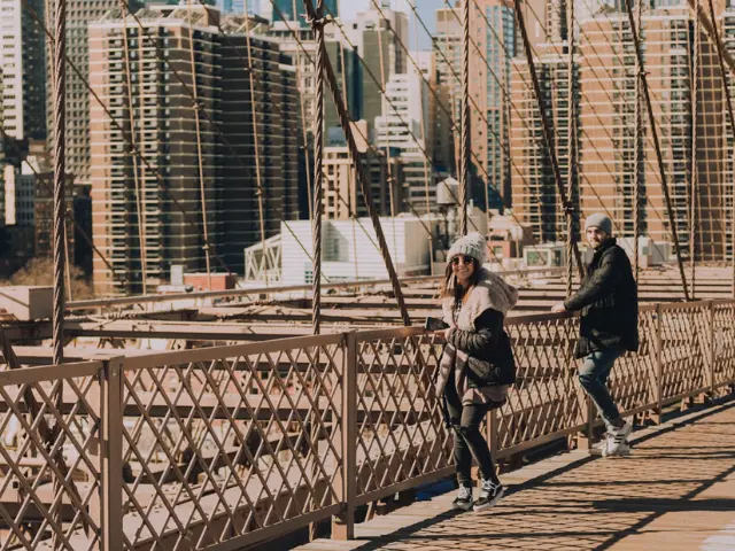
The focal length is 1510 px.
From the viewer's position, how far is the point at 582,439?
8219mm

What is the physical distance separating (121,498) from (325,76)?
2719 mm

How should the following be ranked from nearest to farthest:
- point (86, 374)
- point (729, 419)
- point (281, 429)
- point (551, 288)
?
1. point (86, 374)
2. point (281, 429)
3. point (729, 419)
4. point (551, 288)

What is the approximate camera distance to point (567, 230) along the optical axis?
8727 mm

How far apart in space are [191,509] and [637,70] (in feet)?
21.6

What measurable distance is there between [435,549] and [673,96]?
63540mm

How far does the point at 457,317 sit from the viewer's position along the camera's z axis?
5.83m

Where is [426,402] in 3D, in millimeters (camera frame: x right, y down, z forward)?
(254, 545, 6469)

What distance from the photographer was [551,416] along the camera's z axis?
784 cm

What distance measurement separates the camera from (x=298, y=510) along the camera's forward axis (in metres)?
5.32

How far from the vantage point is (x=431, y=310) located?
1714 centimetres

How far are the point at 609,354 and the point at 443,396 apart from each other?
167 cm

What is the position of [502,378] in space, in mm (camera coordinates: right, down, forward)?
(521, 397, 5816)

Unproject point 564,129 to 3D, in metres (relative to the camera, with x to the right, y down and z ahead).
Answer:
(8.72, -6.48, 66.69)

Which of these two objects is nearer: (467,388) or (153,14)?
(467,388)

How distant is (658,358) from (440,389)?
3.94 metres

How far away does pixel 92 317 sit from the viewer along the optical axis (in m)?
15.4

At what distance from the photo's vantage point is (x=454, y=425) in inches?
233

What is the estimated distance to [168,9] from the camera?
2841 centimetres

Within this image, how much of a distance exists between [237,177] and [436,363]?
7337cm

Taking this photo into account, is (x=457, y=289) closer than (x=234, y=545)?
No

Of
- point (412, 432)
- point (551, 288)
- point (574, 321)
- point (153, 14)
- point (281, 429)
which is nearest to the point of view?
point (281, 429)

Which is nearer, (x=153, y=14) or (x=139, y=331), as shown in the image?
(x=139, y=331)
